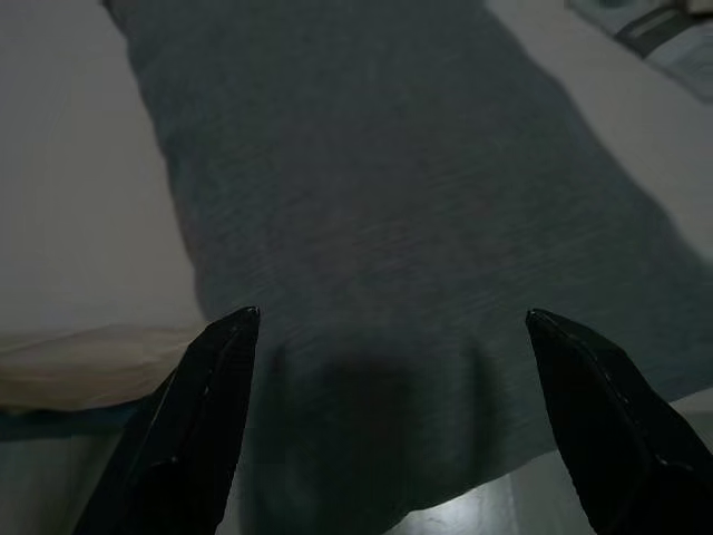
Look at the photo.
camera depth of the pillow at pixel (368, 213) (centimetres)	19
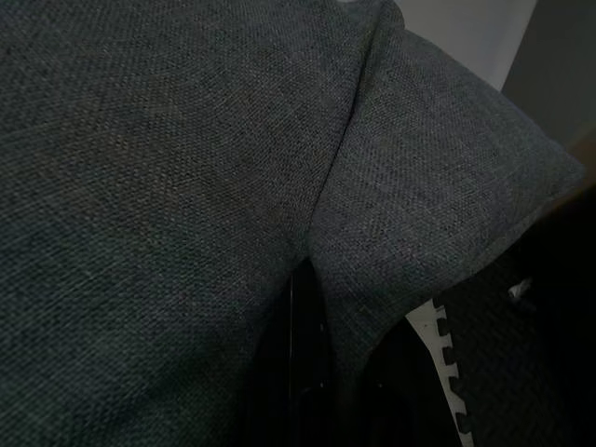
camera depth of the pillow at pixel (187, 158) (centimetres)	7
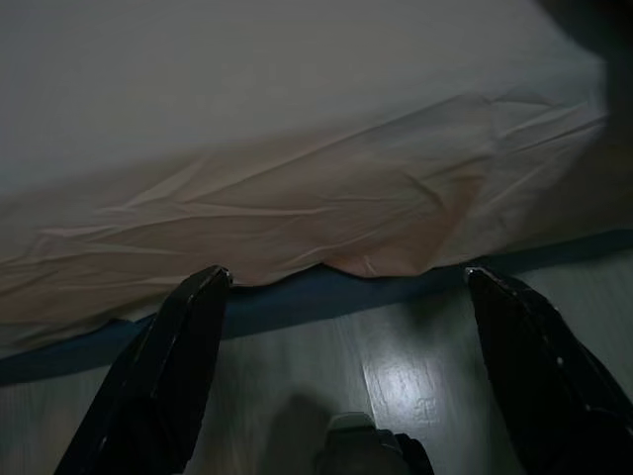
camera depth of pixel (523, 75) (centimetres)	24
